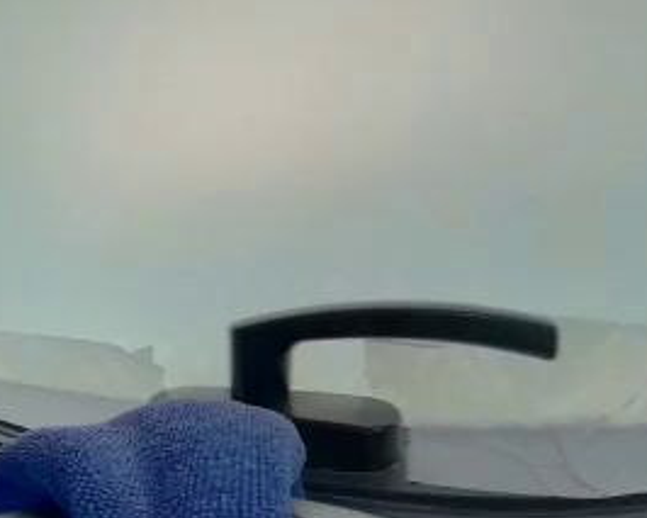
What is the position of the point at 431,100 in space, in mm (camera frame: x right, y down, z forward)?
(51, -70, 171)

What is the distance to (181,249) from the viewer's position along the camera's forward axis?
19.0 cm

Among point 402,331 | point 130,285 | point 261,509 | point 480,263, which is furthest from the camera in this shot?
point 130,285

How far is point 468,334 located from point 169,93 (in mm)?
186

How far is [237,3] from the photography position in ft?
0.584

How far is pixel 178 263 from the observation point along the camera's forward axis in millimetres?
191

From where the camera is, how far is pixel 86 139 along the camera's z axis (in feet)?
0.640

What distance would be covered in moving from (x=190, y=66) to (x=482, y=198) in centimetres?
15.8

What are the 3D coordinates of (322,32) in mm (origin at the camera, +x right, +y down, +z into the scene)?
(6, -110, 174)

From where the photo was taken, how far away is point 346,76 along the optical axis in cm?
17.4

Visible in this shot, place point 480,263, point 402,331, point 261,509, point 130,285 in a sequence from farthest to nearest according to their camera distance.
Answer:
point 130,285
point 480,263
point 402,331
point 261,509

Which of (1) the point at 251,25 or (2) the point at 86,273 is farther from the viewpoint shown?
(2) the point at 86,273

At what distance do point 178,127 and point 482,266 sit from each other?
165mm

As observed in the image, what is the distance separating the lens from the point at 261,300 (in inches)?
7.31

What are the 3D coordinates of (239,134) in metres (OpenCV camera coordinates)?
(-0.039, -0.064, 0.183)

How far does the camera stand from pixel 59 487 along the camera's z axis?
0.180ft

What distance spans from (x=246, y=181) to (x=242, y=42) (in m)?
0.074

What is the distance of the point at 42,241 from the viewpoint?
205 mm

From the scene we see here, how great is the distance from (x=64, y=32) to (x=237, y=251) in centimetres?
20.1

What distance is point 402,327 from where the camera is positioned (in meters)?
0.147

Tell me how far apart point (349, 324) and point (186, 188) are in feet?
0.365

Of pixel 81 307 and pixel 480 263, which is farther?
pixel 81 307

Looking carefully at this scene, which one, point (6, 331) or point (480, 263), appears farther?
point (6, 331)
